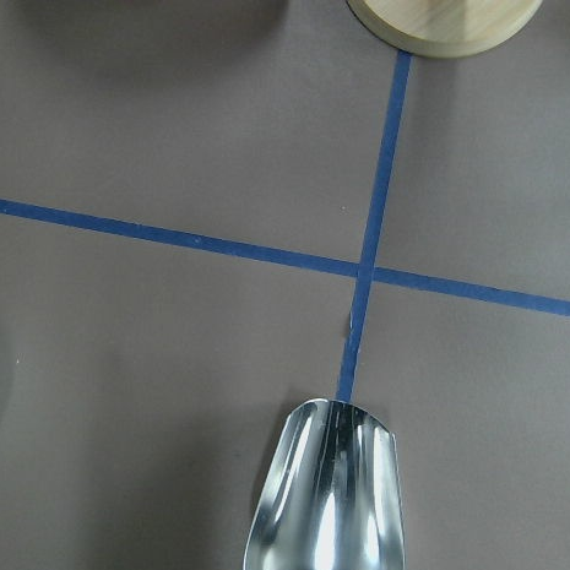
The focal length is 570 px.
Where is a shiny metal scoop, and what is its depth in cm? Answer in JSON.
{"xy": [327, 527], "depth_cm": 35.3}
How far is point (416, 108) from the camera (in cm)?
40.0
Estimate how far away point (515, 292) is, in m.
0.39
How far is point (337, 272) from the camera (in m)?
0.39
